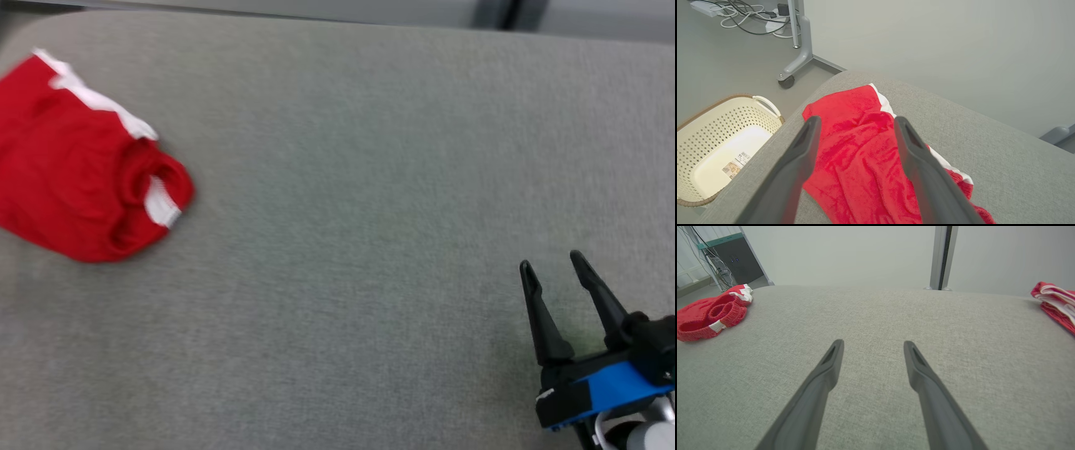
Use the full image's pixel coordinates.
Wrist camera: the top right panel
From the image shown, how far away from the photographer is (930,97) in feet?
1.298

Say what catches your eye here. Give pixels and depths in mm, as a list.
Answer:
- garment (856,169): 230 mm
- cream perforated basket (711,150): 550 mm
- wheeled stand leg (802,59): 830 mm

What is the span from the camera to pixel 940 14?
0.535 metres

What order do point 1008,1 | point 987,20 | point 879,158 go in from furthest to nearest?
point 987,20
point 1008,1
point 879,158

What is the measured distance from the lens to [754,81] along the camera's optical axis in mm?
841

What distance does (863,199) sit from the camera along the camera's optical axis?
0.218 meters

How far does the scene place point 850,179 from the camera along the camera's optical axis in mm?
224

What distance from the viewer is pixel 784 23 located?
1091 millimetres

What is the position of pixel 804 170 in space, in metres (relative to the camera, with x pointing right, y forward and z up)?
(-0.029, 0.078, -0.024)

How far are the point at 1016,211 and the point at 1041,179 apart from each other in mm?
85

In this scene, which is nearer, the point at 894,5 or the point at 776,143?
the point at 776,143

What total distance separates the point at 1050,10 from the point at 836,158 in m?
0.561

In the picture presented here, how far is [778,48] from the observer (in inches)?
39.07

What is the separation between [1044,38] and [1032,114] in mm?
250

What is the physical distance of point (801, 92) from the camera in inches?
32.85

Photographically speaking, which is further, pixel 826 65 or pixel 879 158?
pixel 826 65

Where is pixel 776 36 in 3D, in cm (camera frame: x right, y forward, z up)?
(-56.2, 105.0, 43.1)

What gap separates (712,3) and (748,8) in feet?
0.774
